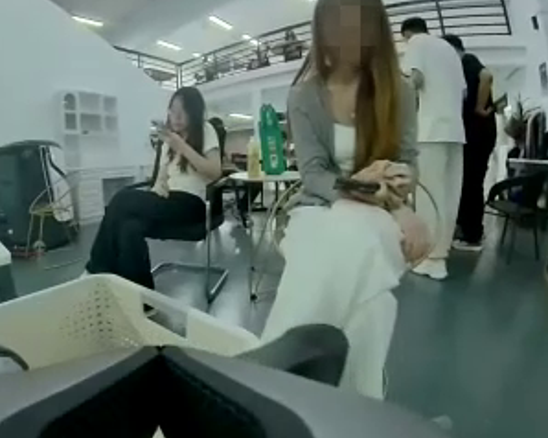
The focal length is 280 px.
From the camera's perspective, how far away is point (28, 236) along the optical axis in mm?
1647

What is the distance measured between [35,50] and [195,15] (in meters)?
4.256

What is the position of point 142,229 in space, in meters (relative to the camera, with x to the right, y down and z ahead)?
(-0.568, 0.048, 1.122)

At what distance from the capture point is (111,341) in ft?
1.025

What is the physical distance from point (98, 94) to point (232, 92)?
337.2cm

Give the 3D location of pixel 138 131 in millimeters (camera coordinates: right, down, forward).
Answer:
(-2093, -1443, 3959)

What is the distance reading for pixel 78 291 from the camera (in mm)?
278

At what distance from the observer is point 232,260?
2.096m

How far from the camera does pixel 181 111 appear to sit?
4.262 ft

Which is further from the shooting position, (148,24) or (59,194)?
(148,24)

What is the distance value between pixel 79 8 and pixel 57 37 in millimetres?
2685

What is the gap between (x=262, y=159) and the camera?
1.491 meters

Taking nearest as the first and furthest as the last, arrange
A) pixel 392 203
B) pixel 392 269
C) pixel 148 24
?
1. pixel 392 269
2. pixel 392 203
3. pixel 148 24

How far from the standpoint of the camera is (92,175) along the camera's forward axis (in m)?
2.942

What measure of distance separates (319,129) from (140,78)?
441.8 centimetres

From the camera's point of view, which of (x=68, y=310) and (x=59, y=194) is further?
(x=59, y=194)

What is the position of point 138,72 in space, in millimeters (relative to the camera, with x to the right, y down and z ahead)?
(-2102, -2514, 3917)

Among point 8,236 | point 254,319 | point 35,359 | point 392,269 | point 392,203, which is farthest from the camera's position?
point 8,236

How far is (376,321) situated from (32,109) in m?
3.748

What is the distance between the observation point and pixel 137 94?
12.769 feet

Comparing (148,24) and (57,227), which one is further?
(148,24)

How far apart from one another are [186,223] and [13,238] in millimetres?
1779

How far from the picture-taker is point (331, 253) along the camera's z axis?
1.756ft
